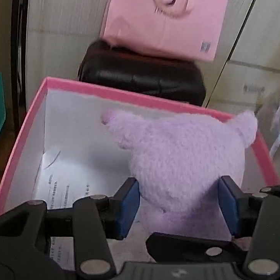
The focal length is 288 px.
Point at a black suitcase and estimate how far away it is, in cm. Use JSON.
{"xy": [143, 76], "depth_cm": 74.0}
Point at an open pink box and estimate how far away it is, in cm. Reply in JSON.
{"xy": [32, 126], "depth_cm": 19.9}
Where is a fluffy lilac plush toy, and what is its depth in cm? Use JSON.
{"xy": [186, 157], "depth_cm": 15.1}
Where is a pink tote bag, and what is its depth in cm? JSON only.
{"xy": [166, 3], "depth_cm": 71.3}
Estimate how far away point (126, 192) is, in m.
0.125
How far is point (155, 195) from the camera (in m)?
0.144
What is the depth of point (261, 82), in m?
1.132
